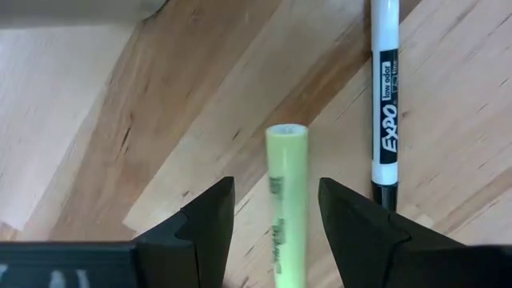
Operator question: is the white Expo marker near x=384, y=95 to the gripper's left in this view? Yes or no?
no

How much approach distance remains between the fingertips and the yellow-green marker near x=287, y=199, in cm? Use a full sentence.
Along where the gripper points, the separation between its tips and the yellow-green marker near x=287, y=199 is 0.7 centimeters.

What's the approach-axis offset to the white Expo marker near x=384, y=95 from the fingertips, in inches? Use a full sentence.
The white Expo marker near x=384, y=95 lies ahead of the gripper tips, along the gripper axis, by 0.5 inches.

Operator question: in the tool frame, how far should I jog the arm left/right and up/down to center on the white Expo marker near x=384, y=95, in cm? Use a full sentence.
To center the white Expo marker near x=384, y=95 on the tool axis, the gripper moves 4.3 centimeters right and 3.8 centimeters up.

